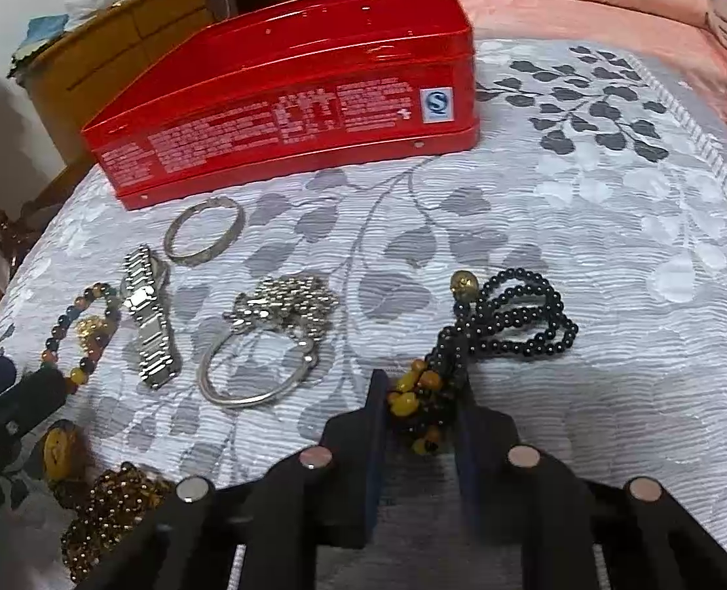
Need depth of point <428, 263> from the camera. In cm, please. 16.0 centimetres
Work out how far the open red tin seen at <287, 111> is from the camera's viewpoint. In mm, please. 189 millimetres
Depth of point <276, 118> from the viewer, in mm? 192 millimetres
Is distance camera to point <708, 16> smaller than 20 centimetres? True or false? false
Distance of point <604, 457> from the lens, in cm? 9.9 centimetres
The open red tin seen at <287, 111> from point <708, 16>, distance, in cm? 90.5 centimetres
